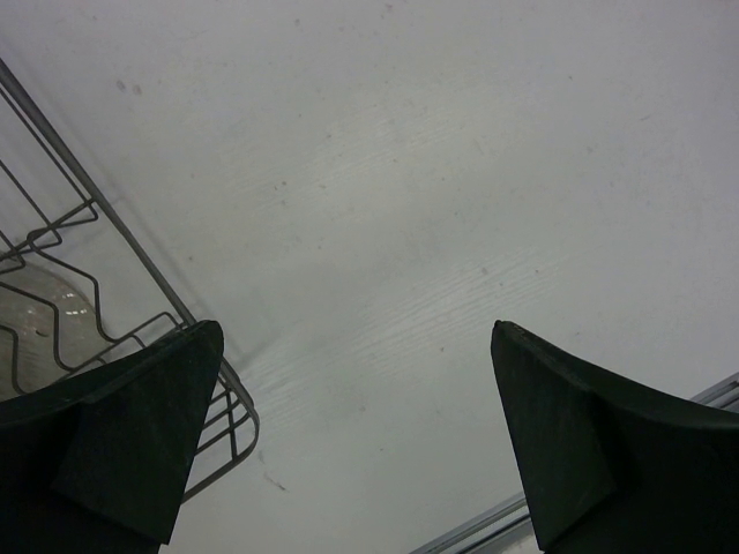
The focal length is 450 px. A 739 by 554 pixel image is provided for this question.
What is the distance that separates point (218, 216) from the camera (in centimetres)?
35.5

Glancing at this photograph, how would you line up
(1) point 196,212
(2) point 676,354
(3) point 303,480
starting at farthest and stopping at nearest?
(2) point 676,354
(3) point 303,480
(1) point 196,212

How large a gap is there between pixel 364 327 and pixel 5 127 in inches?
12.00

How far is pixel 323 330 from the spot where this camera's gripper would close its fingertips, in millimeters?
231

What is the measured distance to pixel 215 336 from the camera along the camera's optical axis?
0.149m

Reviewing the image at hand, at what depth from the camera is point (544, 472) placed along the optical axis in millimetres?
106

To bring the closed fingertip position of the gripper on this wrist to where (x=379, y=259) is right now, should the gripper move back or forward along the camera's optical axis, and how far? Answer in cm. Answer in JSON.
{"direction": "forward", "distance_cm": 22.9}

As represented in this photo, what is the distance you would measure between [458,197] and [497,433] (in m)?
0.215

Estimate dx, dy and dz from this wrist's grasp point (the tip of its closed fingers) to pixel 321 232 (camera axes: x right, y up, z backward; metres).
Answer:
(-0.036, 0.058, -0.219)

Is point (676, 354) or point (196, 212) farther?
point (676, 354)

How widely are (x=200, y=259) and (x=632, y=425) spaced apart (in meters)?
0.338

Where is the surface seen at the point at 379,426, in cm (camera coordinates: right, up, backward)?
(0.6, -12.5, -39.2)

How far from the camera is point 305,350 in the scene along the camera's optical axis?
0.375m

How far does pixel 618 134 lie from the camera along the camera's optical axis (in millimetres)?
402

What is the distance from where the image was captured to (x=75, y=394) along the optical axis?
0.086m

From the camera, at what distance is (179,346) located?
0.120 metres

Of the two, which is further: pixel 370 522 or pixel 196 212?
pixel 370 522

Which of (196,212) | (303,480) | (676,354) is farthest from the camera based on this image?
(676,354)

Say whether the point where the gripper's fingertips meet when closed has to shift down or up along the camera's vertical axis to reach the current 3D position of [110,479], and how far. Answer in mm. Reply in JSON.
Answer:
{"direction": "down", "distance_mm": 22}

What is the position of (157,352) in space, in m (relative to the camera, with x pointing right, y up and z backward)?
(-0.054, -0.018, -0.113)

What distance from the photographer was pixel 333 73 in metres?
0.359

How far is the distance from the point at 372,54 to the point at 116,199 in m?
0.230

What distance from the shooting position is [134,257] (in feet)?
1.136

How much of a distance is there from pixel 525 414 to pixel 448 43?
345 millimetres

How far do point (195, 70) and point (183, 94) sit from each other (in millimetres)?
20

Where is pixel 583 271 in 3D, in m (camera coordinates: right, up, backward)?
(0.192, 0.010, -0.409)
